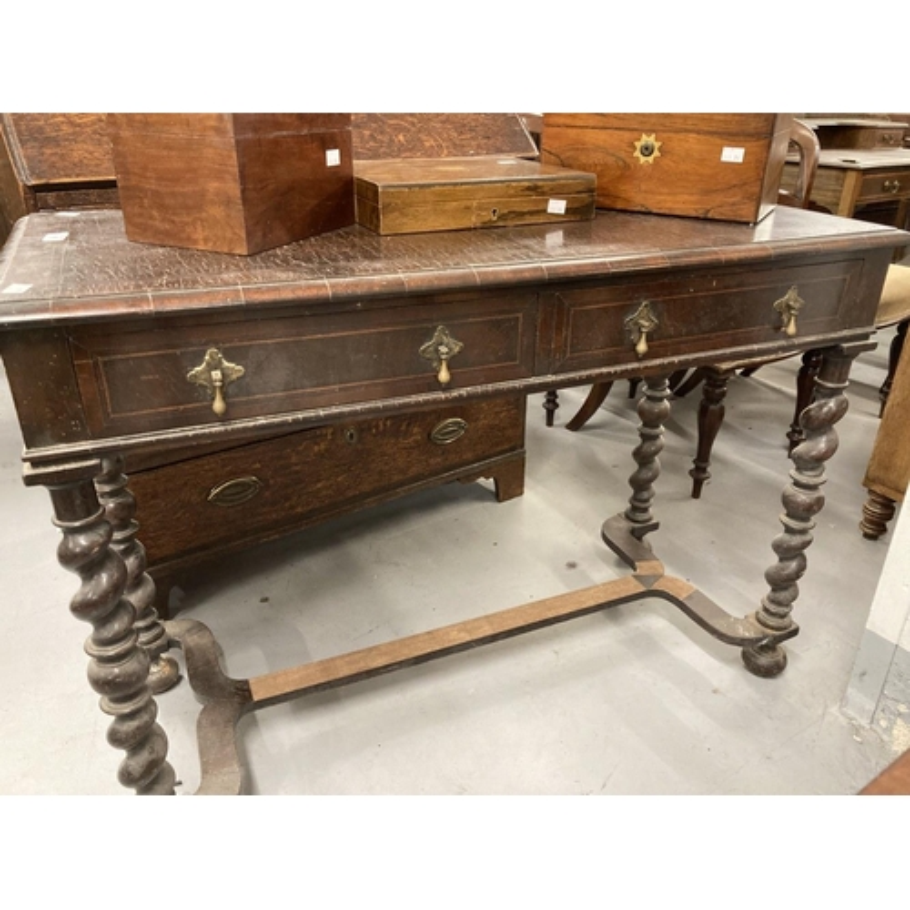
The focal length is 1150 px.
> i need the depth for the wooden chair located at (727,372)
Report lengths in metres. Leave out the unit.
2.11
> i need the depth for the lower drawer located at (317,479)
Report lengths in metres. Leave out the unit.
1.92
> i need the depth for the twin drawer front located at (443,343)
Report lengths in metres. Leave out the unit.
1.28
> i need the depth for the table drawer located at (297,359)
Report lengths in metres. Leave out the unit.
1.23
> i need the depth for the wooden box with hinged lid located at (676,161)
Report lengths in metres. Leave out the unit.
1.49
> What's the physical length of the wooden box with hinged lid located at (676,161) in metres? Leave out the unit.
0.31
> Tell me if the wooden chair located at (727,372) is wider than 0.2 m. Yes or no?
yes
